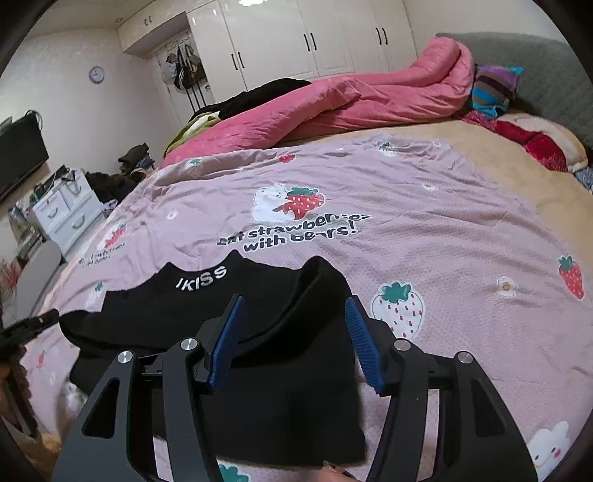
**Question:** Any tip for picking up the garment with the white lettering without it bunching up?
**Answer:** Pinch it at both shoulders and lift slowly so the fabric hangs flat.

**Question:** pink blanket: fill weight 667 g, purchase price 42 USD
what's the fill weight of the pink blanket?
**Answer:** 667 g

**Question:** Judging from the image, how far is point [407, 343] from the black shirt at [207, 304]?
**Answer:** approximately 264 millimeters

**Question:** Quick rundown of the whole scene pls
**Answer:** A bedroom seen from a gripper camera, with dark jaws with blue pads reaching over a bed. A black garment with white lettering lies on a strawberry-print cover, with a bright pink blanket bunched further back. White cabinets, a small drawer unit and a wall clock are in the background.

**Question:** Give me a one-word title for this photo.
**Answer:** Bedroom

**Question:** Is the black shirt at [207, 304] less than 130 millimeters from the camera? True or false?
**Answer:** false

